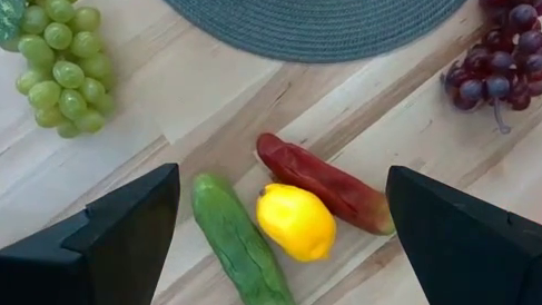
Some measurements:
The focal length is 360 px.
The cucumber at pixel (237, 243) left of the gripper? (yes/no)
Yes
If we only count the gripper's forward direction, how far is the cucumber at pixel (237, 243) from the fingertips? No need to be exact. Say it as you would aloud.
Twelve centimetres
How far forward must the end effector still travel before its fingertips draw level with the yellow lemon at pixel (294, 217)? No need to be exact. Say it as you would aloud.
Twelve centimetres
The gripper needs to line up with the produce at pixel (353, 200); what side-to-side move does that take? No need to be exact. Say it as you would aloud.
Six centimetres to the right
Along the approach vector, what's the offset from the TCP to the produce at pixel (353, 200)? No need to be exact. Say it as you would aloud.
Fourteen centimetres
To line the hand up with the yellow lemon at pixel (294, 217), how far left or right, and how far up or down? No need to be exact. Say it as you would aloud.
One centimetre to the right and ten centimetres down
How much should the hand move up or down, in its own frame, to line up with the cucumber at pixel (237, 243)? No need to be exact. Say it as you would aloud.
Twelve centimetres down
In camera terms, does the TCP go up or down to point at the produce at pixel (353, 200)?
Down
